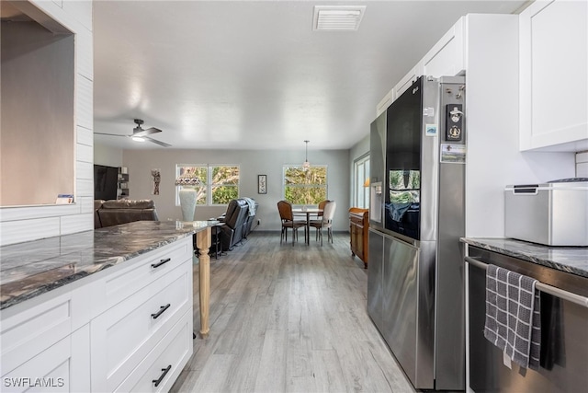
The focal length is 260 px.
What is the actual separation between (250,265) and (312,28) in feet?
10.9

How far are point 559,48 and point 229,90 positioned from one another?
3009 mm

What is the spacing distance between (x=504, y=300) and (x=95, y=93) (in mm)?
4573

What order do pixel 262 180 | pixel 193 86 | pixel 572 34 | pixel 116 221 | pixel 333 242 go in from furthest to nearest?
pixel 262 180
pixel 333 242
pixel 116 221
pixel 193 86
pixel 572 34

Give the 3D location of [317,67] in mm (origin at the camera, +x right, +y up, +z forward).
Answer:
(242, 1329, 2680)

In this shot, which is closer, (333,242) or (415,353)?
(415,353)

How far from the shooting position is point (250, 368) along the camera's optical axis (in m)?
1.68

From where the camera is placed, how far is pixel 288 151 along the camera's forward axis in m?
7.69

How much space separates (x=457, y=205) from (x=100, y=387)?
1757 millimetres

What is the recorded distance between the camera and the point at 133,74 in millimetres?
2857

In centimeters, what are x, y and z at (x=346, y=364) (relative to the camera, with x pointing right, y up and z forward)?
(35, -112, 174)

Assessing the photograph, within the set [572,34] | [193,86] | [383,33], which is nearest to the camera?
[572,34]

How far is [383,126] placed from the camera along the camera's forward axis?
6.68 ft

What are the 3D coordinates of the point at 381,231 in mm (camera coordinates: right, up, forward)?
(707, -281, 2090)

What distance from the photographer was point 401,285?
5.52ft

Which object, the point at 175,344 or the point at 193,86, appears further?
the point at 193,86

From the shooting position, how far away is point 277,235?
24.2ft

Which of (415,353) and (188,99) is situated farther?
(188,99)

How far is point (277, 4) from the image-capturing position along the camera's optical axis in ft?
5.83

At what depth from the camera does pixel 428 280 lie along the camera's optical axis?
4.81ft

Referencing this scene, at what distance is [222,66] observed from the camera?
2.68 meters

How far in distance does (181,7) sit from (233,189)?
20.4 feet

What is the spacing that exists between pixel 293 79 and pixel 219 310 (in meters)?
2.58
